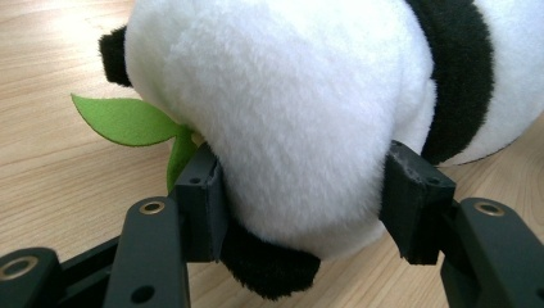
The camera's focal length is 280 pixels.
viewer distance to the spot at (307, 279) (centimeters): 8.6
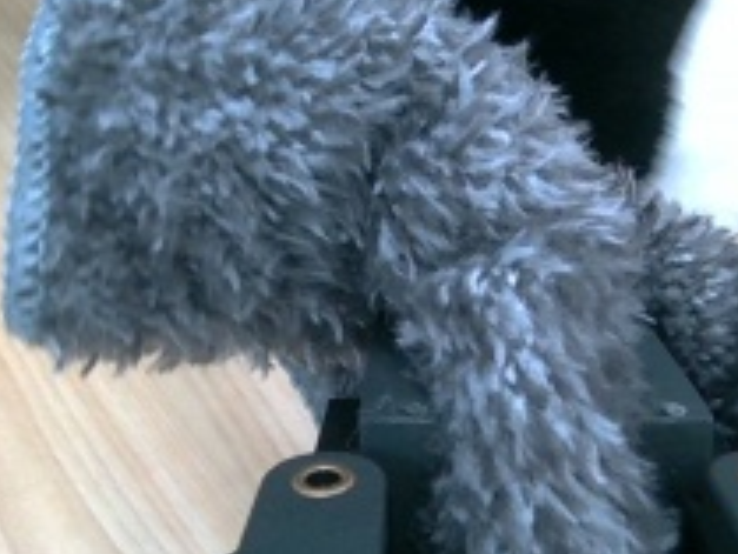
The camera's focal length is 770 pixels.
viewer distance to the spot at (344, 439) (centimeters): 8.8
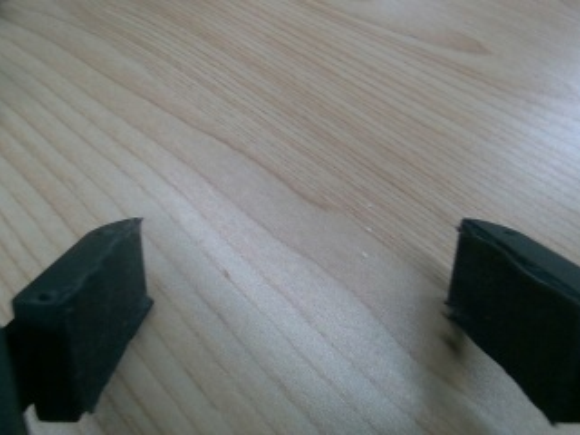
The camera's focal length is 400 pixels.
viewer distance to the spot at (154, 403) (centimeters): 8.8
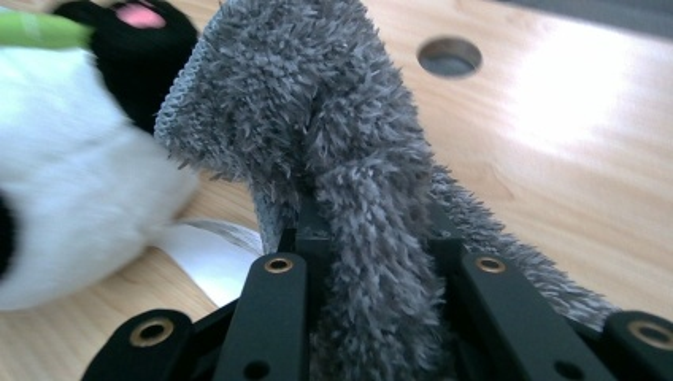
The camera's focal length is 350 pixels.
viewer distance to the spot at (165, 205) (centimeters): 19.3
